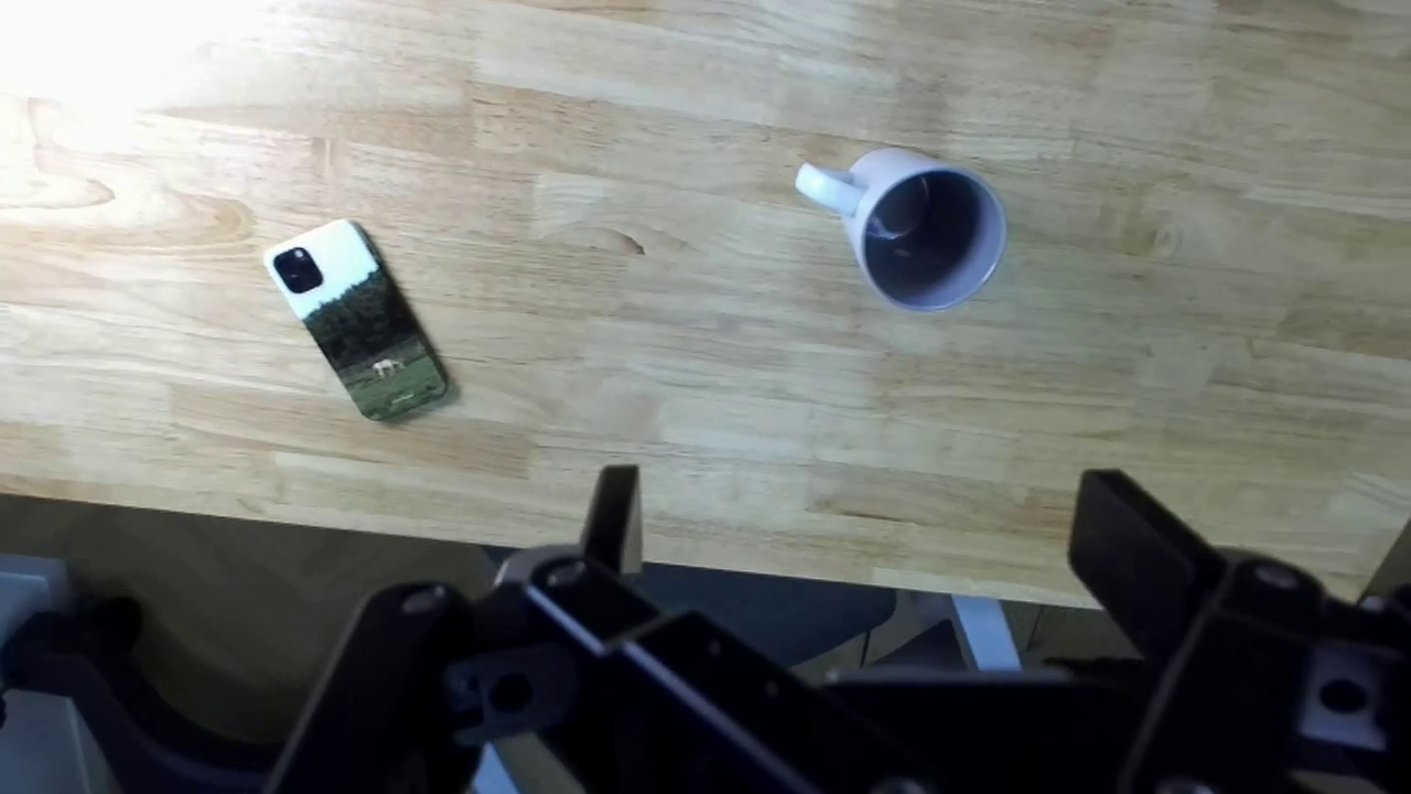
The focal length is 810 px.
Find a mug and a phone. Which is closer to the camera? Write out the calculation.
Mug: at (871, 176), depth ≈ 49.6 cm
Phone: at (359, 321), depth ≈ 60.4 cm
Compare the depths: 49.6 < 60.4
Closer: mug
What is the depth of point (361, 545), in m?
1.523
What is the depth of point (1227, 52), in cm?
54.3
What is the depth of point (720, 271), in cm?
60.2
